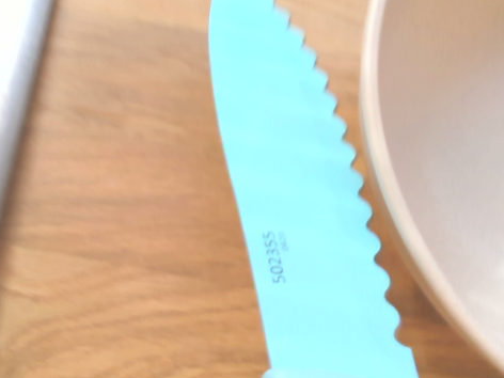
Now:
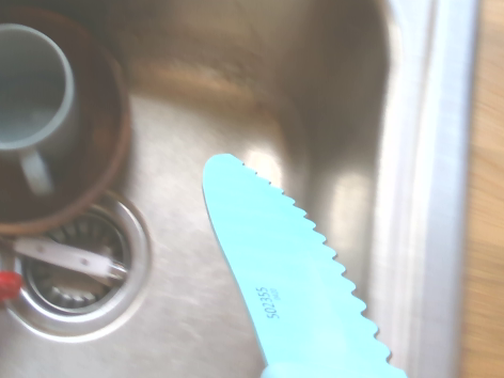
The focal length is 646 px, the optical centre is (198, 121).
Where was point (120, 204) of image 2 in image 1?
out of view
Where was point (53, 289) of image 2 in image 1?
out of view
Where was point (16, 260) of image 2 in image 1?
out of view
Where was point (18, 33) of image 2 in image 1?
out of view
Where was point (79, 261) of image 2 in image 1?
out of view
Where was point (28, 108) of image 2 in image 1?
out of view
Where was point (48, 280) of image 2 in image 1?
out of view
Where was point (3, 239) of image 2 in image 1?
out of view
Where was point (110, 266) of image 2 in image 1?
out of view
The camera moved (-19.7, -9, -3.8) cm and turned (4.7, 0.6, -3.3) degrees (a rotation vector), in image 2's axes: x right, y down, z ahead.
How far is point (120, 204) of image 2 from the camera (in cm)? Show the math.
In image 1: out of view, so can't triangulate
Depth by eye ≈ 49.6 cm
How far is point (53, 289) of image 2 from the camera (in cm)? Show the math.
In image 1: out of view, so can't triangulate
Depth by eye ≈ 47.8 cm
